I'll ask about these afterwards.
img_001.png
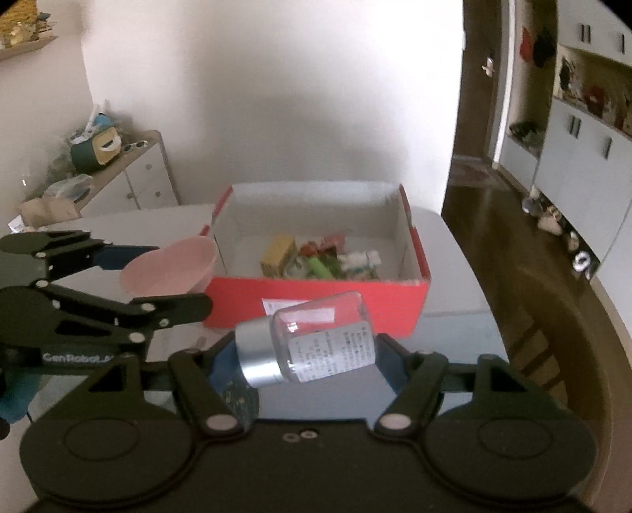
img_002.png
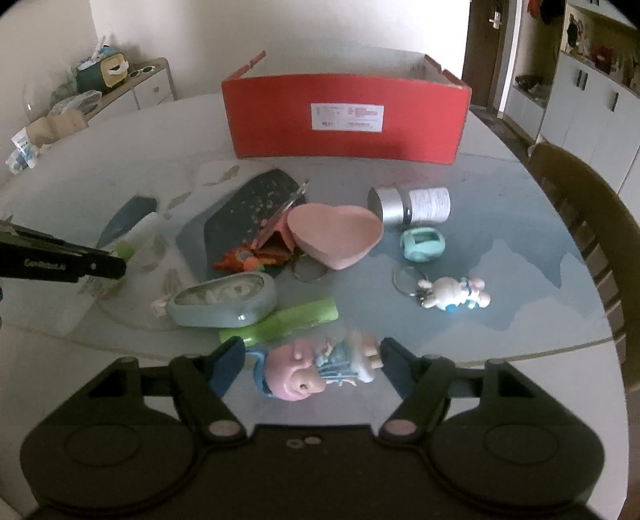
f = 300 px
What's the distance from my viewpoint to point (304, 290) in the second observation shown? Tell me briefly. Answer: The depth is 22.0 centimetres.
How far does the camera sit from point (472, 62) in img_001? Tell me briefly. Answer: About 180.7 centimetres.
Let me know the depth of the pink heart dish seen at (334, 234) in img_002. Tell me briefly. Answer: About 21.7 centimetres from the camera.
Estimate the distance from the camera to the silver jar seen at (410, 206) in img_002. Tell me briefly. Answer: Its depth is about 22.6 centimetres.
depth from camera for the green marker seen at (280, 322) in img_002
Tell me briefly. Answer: About 18.8 centimetres from the camera.
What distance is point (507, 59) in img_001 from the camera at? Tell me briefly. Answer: 160.3 centimetres.
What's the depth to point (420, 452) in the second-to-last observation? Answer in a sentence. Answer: The camera is 5.0 centimetres from point (420, 452) in the second-to-last observation.
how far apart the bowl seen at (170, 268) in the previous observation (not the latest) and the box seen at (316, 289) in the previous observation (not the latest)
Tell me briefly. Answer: Close to 14.5 centimetres.
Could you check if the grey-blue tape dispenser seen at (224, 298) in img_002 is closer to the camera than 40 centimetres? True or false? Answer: true
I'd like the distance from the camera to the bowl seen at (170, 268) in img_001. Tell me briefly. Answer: Approximately 18.3 centimetres.
